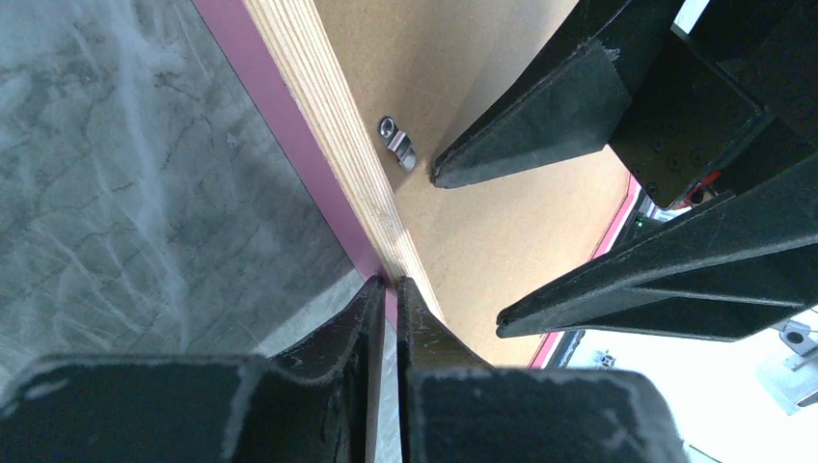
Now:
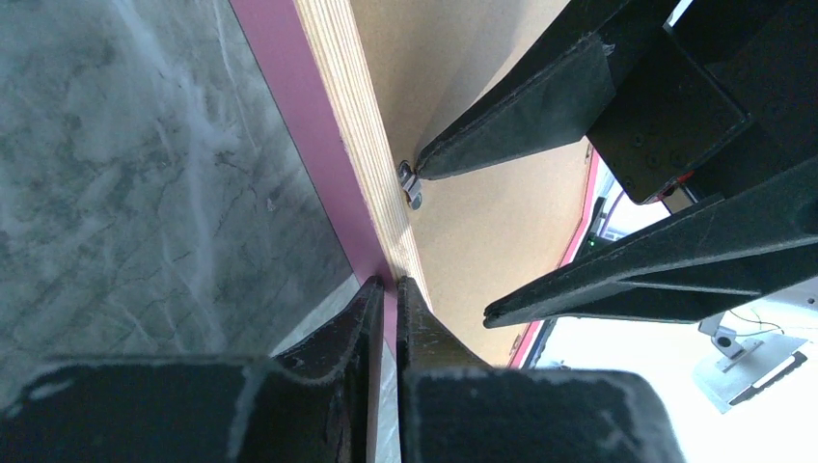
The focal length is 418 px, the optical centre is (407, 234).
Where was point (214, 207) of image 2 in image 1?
[159, 136]
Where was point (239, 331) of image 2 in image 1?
[203, 277]
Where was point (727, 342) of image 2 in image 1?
[799, 339]
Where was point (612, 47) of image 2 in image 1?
moved
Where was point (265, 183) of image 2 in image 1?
[222, 115]
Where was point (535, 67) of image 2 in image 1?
moved
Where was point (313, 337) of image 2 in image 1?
on the gripper
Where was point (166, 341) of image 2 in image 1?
[112, 280]
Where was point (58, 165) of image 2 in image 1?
out of view
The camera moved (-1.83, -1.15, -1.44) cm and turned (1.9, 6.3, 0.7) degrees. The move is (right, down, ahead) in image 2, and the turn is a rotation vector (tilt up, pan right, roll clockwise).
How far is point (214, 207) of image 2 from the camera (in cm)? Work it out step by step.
Same point in image 1: (159, 136)
Lens distortion: small
With the camera's turn undone = (159, 136) rotated by (-1.9, -6.3, -0.7) degrees = (93, 147)
Disparity in x = 93 − 214 = -121 px
Pixels from centre = 93 − 407 = -314 px
Depth = (focal length × move right − pixels from centre × move ahead) / disparity = (418 × (-1.83) − (-314) × (-1.44)) / (-121) = (-764.94 − 452.16) / (-121) = -1217.1 / (-121) = 10.1 cm
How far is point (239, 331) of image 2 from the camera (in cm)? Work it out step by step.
Same point in image 1: (203, 277)
Lens distortion: small
With the camera's turn undone = (203, 277) rotated by (-1.9, -6.3, -0.7) degrees = (142, 297)
Disparity in x = 142 − 239 = -97 px
Pixels from centre = 142 − 407 = -265 px
Depth = (focal length × move right − pixels from centre × move ahead) / disparity = (418 × (-1.83) − (-265) × (-1.44)) / (-97) = (-764.94 − 381.6) / (-97) = -1146.54 / (-97) = 11.8 cm
